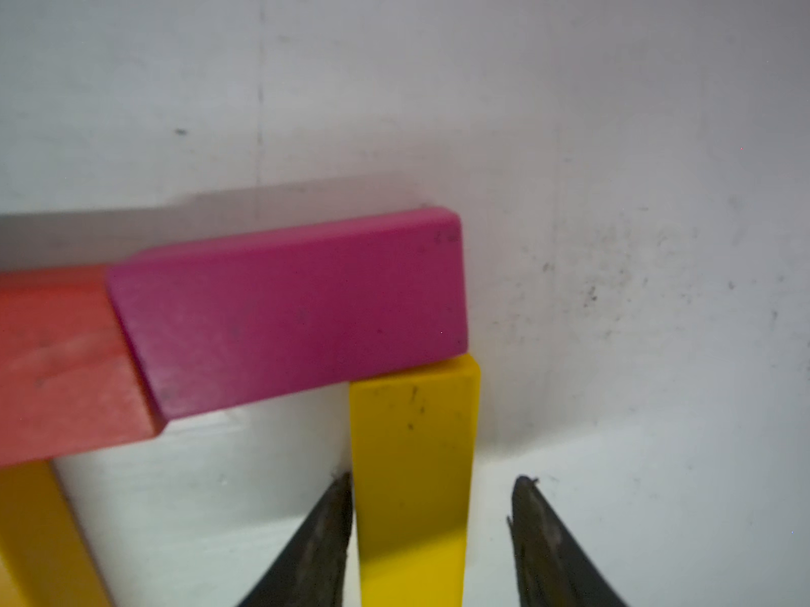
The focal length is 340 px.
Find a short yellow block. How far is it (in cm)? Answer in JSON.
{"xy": [412, 446], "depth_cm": 7.4}
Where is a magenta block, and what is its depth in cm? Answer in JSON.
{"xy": [293, 310], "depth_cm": 5.8}
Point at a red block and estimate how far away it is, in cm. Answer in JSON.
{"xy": [26, 362], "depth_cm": 5.1}
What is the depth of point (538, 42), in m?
0.07
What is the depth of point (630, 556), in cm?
13.8
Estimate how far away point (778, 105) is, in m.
0.09
